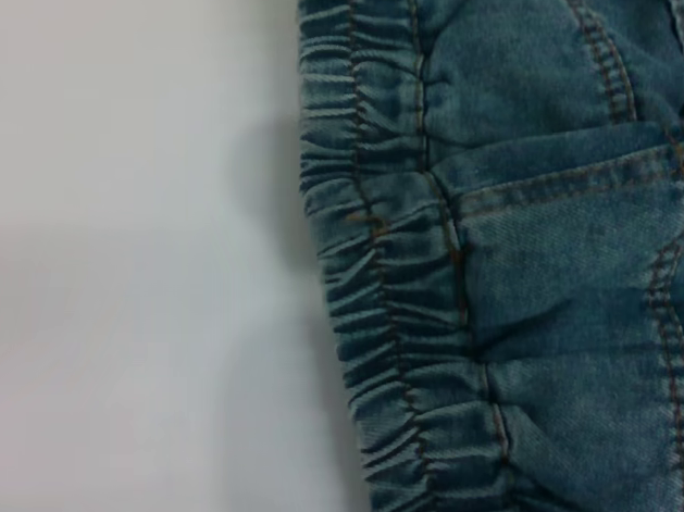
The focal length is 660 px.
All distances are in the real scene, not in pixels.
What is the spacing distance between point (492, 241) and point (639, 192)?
0.156ft

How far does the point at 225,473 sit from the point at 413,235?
0.311ft

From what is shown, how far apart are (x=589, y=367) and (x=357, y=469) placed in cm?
7.7

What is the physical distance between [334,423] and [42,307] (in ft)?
0.34

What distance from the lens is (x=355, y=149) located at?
0.23 metres

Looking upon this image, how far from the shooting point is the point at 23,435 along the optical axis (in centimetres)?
20.9

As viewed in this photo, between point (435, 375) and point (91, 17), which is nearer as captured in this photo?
point (435, 375)

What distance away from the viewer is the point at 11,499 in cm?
20.4

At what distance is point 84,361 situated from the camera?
0.708ft

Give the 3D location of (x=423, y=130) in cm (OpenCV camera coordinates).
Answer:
(2.9, -4.4, 23.4)

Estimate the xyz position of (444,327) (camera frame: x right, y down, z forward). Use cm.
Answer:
(3.1, 2.2, 20.3)

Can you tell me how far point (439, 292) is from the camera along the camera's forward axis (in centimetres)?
20.5

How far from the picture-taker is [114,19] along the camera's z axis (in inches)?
9.84

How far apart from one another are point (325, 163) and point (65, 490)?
0.13m

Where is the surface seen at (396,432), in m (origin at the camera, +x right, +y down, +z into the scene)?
(0.016, 0.052, 0.196)

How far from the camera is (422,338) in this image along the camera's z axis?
8.00 inches

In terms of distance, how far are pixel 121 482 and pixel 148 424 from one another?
19 millimetres

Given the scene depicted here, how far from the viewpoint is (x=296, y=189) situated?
233 mm

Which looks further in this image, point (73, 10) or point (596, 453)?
point (73, 10)

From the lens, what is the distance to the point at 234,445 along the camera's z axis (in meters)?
0.21

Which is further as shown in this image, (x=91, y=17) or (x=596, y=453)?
(x=91, y=17)
